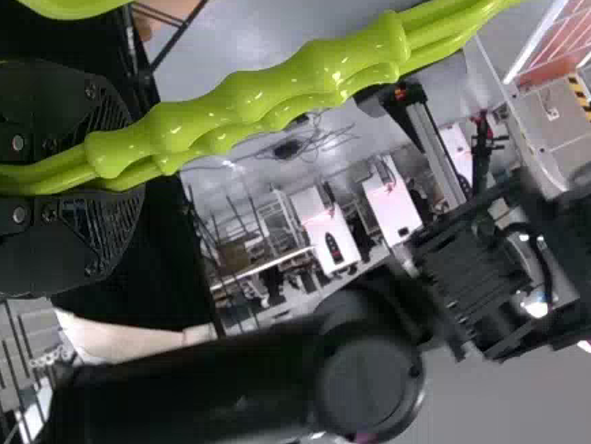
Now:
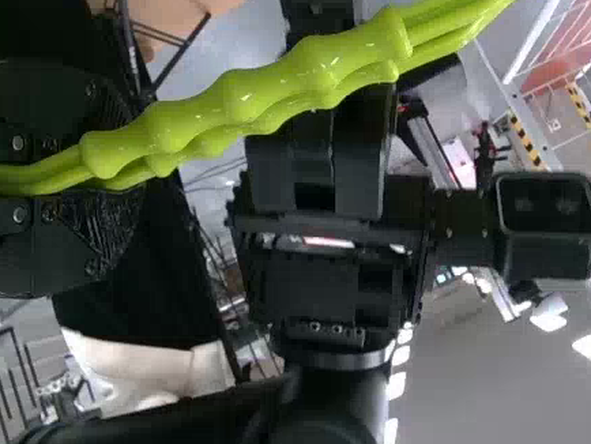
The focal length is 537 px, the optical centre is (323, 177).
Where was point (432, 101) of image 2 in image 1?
[431, 87]
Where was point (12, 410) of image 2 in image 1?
[6, 380]
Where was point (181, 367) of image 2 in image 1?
[174, 345]
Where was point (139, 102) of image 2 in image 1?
[136, 85]
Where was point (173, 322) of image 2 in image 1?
[166, 305]
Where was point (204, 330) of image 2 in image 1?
[198, 309]
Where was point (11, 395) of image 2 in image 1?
[5, 365]
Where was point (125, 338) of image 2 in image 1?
[119, 319]
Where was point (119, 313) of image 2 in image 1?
[112, 296]
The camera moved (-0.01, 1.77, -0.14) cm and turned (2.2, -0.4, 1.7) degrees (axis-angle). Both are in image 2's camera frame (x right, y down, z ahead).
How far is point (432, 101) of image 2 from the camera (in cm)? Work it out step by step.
In image 1: (431, 87)
Lens distortion: small
With the camera's turn undone = (431, 87) rotated by (-2.2, 0.4, -1.7) degrees = (432, 105)
Shift in y = 105 - 101 = 4 px, too small to triangulate
Estimated depth ~ 278.6 cm
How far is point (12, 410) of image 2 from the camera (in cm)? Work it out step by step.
In image 1: (6, 380)
Lens distortion: small
With the camera's turn undone = (6, 380) rotated by (-2.2, 0.4, -1.7) degrees = (13, 412)
Shift in y = 412 - 410 = 2 px, too small to triangulate
Estimated depth ~ 550.2 cm
